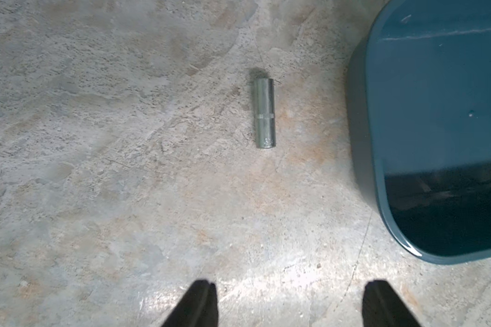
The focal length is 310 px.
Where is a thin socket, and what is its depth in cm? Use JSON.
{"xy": [263, 86], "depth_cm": 22.5}
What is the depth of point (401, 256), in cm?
25.6
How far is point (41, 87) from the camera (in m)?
0.21
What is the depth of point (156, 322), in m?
0.22
